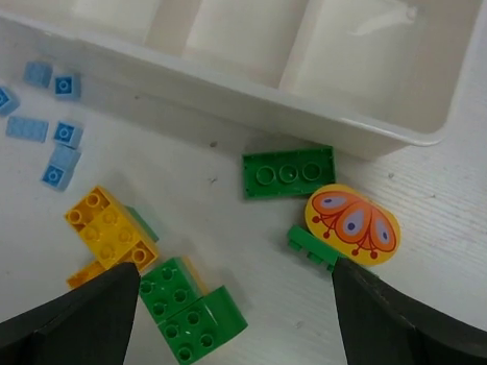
<question>Of the two ends of the x-interval covering the yellow lego at 114,236 and the light blue lego at 37,76, which, right or left, is set by the light blue lego at 37,76?</question>
<answer>left</answer>
<question>Sweeping left in the camera image, does the gripper travel toward or away from the blue brick at 4,102?</question>
<answer>toward</answer>
<question>With x increasing to the right across the image, is the x-coordinate of the yellow lego at 114,236 less than that of the blue brick at 4,102?</question>
<answer>no</answer>
